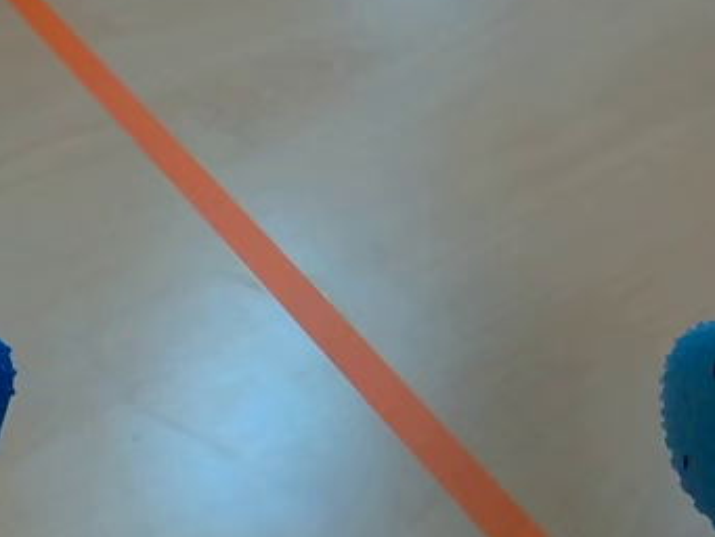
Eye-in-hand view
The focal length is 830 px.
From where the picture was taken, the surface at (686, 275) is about 43.5 cm away.
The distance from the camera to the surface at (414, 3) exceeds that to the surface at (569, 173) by 9.6 cm.
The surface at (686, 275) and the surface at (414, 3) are 26.1 cm apart.
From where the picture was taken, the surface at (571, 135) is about 50.0 cm away.
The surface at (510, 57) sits 54.4 cm from the camera.
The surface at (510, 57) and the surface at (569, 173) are 10.7 cm apart.
